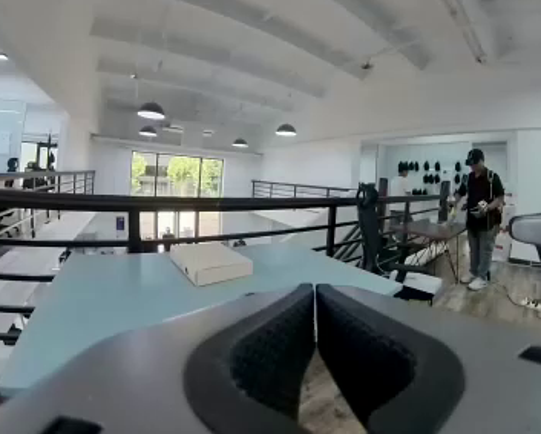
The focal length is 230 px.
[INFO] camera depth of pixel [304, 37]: 337.6 cm
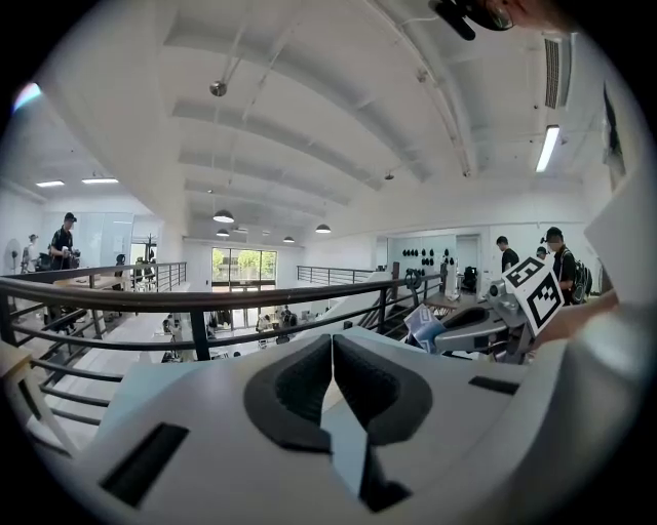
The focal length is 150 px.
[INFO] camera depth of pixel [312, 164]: 368.3 cm
